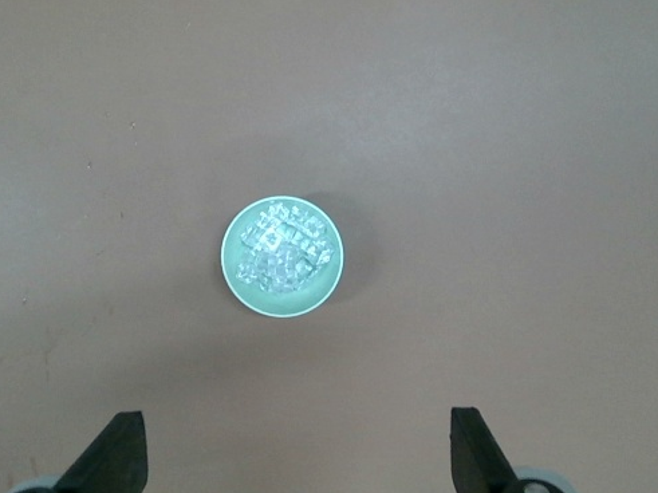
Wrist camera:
Prompt: What's the distance from my viewpoint to the bowl near column 231, row 267 (mm)? Number only.
Response: 585

Prompt: The spot at pixel column 56, row 322 — depth (mm)? Number only.
Response: 632

Prompt: Estimate the distance between the camera and the spot at pixel column 542, row 150. I need it in mm. Number only.
Response: 607

Prompt: Let me check the distance from the bowl near column 231, row 267 to the spot at pixel column 460, row 280. I need it in mm. Number only.
Response: 271

Prompt: Estimate depth: the spot at pixel column 3, row 294. I need it in mm. Number only.
Response: 627

Prompt: At what distance from the camera does the spot at pixel column 351, row 373 appear (mm)? Number only.
Response: 638

Prompt: How far does the spot at pixel column 316, row 430 sit from the spot at pixel column 542, row 150 (mm)? Number only.
Response: 435

Prompt: depth of the spot at pixel column 460, row 280
I need it in mm. Number only.
Response: 625

